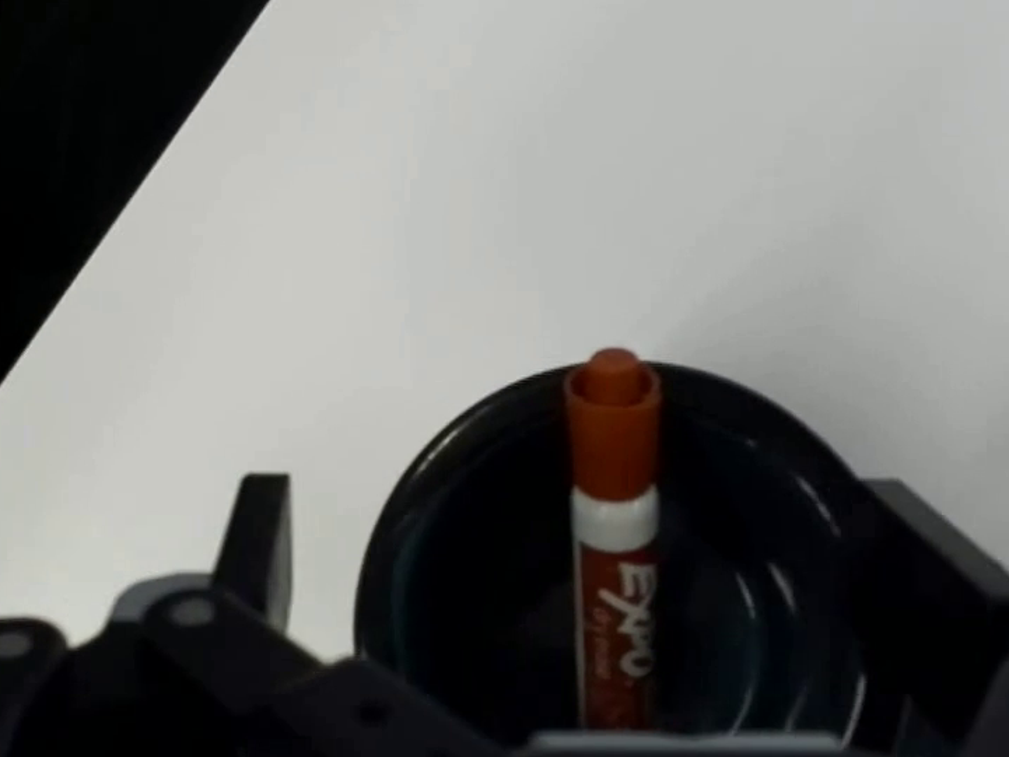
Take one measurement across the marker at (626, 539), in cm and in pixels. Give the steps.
Real size ~ 1.6 cm
Edge pixels: (574, 539), (655, 539)
Apparent size = 655 - 574 = 81 px
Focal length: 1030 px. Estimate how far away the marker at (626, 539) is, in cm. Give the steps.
Distance = focal length * real size / apparent size = 1030 * 1.6 / 81 = 20.3 cm
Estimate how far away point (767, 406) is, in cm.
20.0
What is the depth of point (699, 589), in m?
0.255
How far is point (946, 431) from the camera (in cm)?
27.8
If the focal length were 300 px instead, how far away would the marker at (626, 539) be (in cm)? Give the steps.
Distance = focal length * real size / apparent size = 300 * 1.6 / 81 = 5.9 cm
